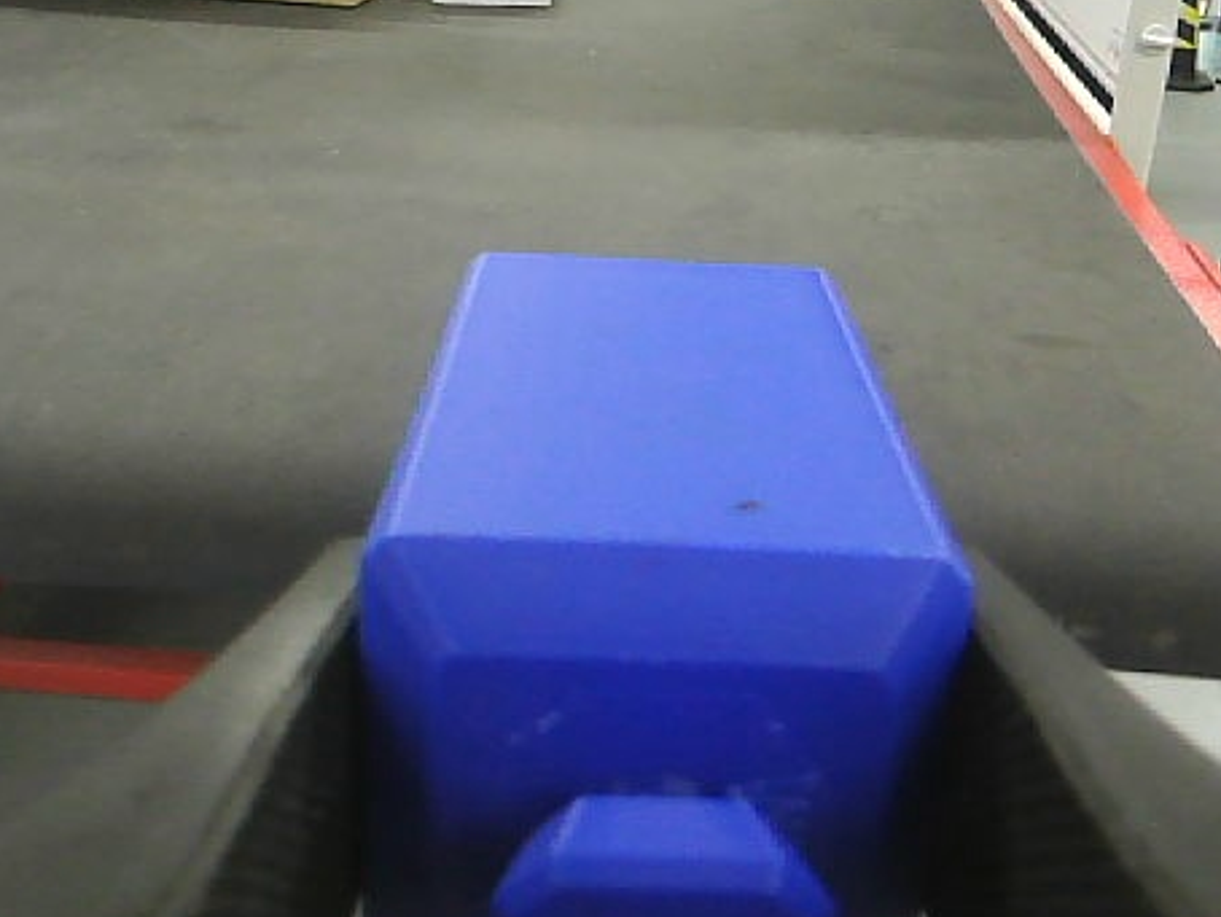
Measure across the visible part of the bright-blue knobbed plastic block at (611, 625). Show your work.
Real size ≈ 4.5 cm
Edge pixels: (364, 625), (966, 625)
Apparent size = 966 - 364 = 602 px
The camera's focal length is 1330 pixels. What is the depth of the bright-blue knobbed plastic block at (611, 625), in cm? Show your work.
Distance from the camera = focal length × real size / apparent size = 1330 × 4.5 / 602 = 9.9 cm
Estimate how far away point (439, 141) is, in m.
1.098
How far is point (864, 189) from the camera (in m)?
1.019
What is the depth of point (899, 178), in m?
1.049
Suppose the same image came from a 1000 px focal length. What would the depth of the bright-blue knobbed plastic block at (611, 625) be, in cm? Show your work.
Distance from the camera = focal length × real size / apparent size = 1000 × 4.5 / 602 = 7.5 cm
